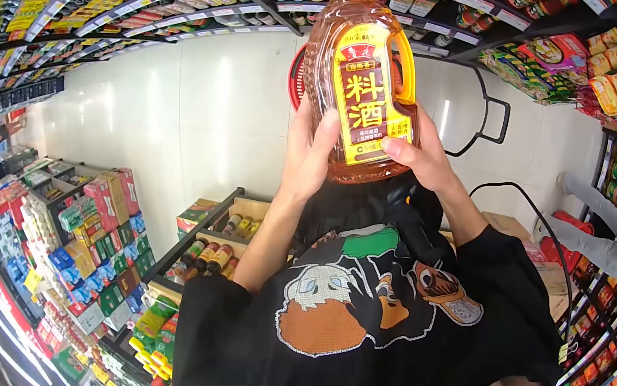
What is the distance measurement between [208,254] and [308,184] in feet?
2.808

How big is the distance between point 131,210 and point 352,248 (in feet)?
6.478

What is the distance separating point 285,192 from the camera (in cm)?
29.7

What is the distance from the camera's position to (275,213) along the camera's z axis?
0.312 m

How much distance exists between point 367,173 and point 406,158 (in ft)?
0.194

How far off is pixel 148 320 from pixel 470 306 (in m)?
0.877

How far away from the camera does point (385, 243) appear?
293 millimetres

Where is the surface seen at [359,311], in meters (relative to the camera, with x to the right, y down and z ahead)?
(0.049, 0.115, 0.218)

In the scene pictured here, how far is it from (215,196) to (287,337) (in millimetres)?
1496

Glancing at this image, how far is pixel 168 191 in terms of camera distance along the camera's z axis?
1.585 metres

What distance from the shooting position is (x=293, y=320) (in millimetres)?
222

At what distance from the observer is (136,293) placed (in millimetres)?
1648

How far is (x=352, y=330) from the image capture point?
199 millimetres

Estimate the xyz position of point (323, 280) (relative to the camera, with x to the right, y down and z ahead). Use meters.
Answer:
(0.016, 0.096, 0.261)

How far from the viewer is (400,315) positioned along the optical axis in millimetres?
211

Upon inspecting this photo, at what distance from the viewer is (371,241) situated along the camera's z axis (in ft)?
0.994

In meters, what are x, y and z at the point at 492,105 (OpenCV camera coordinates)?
(0.953, -0.458, 0.966)

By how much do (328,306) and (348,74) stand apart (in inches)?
8.67
